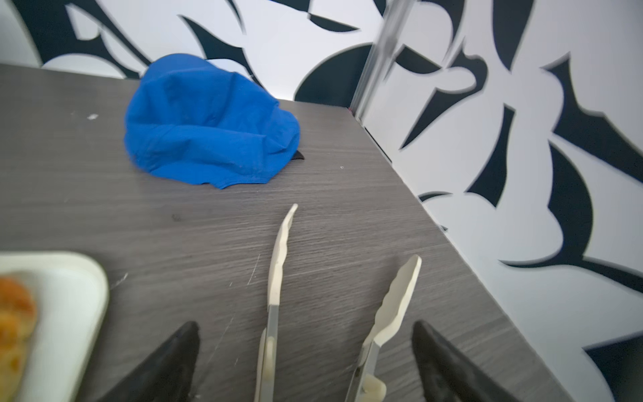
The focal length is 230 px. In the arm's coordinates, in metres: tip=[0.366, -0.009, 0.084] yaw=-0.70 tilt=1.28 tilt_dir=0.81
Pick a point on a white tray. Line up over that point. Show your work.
White tray: at (69, 278)
Going straight down, the gripper lands at: (280, 376)
Offset right in the picture ≈ -0.143 m
Offset up in the picture ≈ 0.043 m
Picture right, in the arm's axes = (cos(yaw), sin(yaw)) = (cos(-0.70), sin(-0.70)) = (0.765, -0.644)
Picture up, in the arm's axes = (-sin(yaw), cos(yaw)) = (0.644, 0.765)
Move = offset right × picture right + offset up × picture up = -0.143 × (0.765, -0.644) + 0.043 × (0.644, 0.765) = (-0.082, 0.125) m
New position = tip + move = (0.366, -0.009) + (-0.082, 0.125) = (0.284, 0.116) m
Length of the move = √((-0.082)² + 0.125²) = 0.149 m
Lined up already (within 0.02 m)? 0.149 ≥ 0.02, so no
